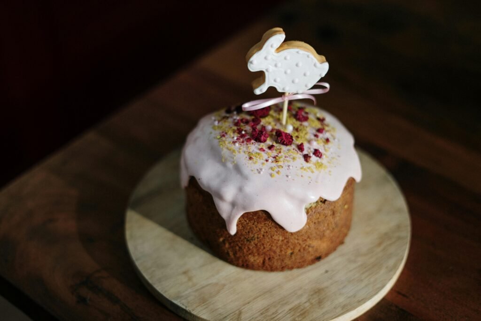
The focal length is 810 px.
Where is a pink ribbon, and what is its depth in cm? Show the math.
Pixel: (287, 97)
Opposite edges: (242, 108), (329, 87)
Size in pixels = sqrt((329 - 242)^2 + (108 - 87)^2) = 89 px
Real size ≈ 7.0 cm
Depth = focal length * real size / size in pixels = 810 * 7.0 / 89 = 63.7 cm
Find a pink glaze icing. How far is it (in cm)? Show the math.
Pixel: (269, 168)
Opposite edges: (180, 165), (359, 164)
Size in pixels = sqrt((359 - 180)^2 + (165 - 164)^2) = 179 px
Real size ≈ 13.5 cm
Depth = focal length * real size / size in pixels = 810 * 13.5 / 179 = 61.1 cm
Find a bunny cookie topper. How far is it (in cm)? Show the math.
Pixel: (285, 70)
Opposite edges: (245, 58), (328, 83)
Size in pixels = sqrt((328 - 245)^2 + (83 - 58)^2) = 87 px
Real size ≈ 6.4 cm
Depth = focal length * real size / size in pixels = 810 * 6.4 / 87 = 59.6 cm
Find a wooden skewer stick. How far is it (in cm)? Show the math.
Pixel: (284, 109)
Opposite edges: (283, 125), (286, 92)
Size in pixels = sqrt((286 - 283)^2 + (125 - 92)^2) = 33 px
Real size ≈ 2.6 cm
Depth = focal length * real size / size in pixels = 810 * 2.6 / 33 = 63.8 cm
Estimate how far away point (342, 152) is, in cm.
63.1
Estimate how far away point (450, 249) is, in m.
0.652
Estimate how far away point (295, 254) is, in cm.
62.4
